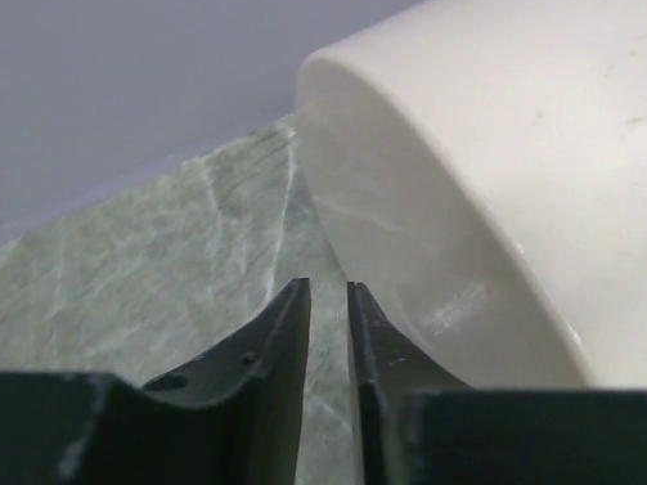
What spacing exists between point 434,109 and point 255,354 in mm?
82

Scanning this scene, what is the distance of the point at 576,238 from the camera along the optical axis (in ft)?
0.381

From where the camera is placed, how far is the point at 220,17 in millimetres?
299

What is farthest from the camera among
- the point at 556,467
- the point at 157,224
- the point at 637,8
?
the point at 157,224

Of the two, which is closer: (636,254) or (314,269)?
(636,254)

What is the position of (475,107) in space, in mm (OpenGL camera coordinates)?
(40, 36, -130)

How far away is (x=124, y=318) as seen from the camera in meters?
0.354

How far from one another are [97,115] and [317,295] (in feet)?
0.609

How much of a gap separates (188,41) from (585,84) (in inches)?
9.61

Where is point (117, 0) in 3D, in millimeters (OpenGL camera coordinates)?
(-104, 123, -256)

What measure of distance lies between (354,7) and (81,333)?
294 mm

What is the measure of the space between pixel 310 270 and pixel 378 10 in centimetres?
19.7

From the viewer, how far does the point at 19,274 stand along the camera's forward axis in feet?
1.183

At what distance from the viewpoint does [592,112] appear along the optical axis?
123mm

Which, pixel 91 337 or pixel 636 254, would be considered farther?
pixel 91 337

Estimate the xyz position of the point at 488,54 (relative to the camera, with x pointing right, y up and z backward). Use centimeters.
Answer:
(4.6, 5.2, -13.7)

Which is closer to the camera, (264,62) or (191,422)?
(191,422)

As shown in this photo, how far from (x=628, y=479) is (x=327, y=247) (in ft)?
1.131

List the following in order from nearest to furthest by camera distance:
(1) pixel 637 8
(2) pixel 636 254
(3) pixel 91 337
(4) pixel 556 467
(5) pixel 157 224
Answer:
(4) pixel 556 467
(2) pixel 636 254
(1) pixel 637 8
(3) pixel 91 337
(5) pixel 157 224

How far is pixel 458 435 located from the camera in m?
0.031

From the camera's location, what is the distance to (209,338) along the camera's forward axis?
1.152 ft

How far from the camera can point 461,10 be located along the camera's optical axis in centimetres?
15.3

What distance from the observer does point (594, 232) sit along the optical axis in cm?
11.6
